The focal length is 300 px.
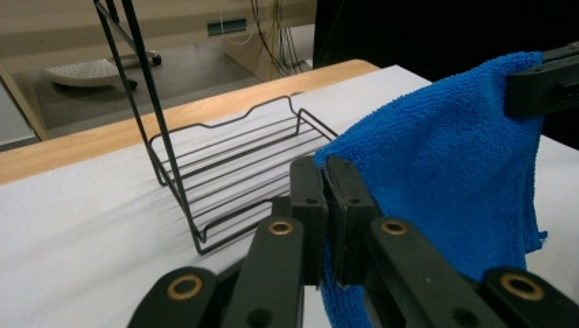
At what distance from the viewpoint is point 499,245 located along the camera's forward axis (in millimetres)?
164

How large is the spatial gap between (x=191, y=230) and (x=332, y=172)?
0.19 meters

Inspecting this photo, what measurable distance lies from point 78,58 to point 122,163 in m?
1.10

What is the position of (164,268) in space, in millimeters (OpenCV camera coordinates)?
(-113, 94, 266)

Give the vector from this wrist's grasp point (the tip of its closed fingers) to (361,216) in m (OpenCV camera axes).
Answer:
(0.008, 0.006, -0.039)

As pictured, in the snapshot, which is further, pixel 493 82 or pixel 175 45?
pixel 175 45

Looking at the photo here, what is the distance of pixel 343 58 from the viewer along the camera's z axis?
1518 mm

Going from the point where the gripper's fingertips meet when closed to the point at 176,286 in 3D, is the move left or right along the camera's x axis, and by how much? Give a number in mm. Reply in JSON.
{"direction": "left", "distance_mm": 31}

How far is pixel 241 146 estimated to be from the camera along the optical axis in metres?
0.40

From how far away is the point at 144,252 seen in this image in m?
0.28

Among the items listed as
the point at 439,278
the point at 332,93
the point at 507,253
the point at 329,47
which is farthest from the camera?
the point at 329,47

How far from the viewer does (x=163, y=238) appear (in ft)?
0.95

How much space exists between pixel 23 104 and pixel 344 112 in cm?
127.7

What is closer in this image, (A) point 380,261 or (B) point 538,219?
(A) point 380,261

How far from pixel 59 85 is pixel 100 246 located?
1.80 m

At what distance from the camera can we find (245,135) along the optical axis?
0.42 metres

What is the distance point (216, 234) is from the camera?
29.8 cm

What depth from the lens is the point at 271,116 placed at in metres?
0.47

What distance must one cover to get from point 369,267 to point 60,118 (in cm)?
174.9

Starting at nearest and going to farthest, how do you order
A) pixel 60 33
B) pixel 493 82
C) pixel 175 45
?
pixel 493 82
pixel 60 33
pixel 175 45

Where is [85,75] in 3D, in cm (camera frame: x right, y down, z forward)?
(-104.8, -45.3, 150.6)

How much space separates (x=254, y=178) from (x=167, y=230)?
0.375 feet

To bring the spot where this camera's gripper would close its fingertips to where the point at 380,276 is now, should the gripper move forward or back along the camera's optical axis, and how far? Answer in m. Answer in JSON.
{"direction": "back", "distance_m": 0.046}

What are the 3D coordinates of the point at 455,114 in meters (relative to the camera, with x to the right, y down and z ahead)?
(0.080, -0.024, 0.142)

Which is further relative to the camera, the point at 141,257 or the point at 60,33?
the point at 60,33

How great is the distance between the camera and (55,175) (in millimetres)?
336

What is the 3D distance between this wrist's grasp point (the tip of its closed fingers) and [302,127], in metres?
0.34
